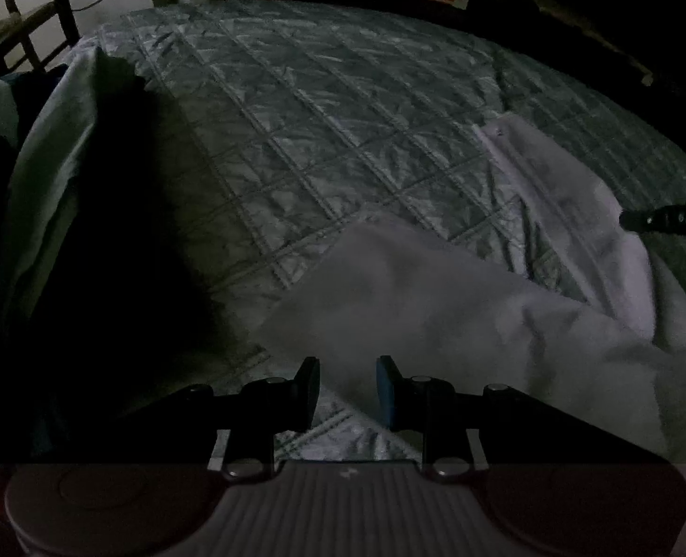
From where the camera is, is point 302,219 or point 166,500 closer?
point 166,500

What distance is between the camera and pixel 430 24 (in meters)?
0.385

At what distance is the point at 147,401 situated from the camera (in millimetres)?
169

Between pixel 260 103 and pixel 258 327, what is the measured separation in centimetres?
20.3

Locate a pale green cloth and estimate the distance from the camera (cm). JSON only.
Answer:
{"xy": [68, 176], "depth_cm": 15.3}

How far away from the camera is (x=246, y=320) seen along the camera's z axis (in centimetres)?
19.6

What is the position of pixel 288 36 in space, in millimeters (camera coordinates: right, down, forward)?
(-65, -285, 335)

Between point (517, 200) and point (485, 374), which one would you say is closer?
point (485, 374)

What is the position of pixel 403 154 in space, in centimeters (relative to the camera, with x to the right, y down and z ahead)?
(4.8, -9.9, 26.2)

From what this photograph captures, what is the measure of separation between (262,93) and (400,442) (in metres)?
0.301

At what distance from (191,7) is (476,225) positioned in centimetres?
52.7

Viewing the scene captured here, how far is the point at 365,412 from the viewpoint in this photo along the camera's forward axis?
0.590 ft

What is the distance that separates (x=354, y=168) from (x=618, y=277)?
24.8 centimetres

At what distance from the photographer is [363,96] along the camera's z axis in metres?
0.291

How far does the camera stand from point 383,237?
22.7 cm

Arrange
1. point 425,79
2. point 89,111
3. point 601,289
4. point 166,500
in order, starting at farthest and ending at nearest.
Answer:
point 425,79 > point 601,289 > point 89,111 > point 166,500

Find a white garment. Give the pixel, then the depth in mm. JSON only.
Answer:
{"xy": [443, 303], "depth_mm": 211}

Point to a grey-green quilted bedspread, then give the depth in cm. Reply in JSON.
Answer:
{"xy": [301, 129], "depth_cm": 26.5}

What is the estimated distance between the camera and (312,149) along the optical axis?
256 mm

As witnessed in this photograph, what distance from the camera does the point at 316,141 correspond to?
260 mm
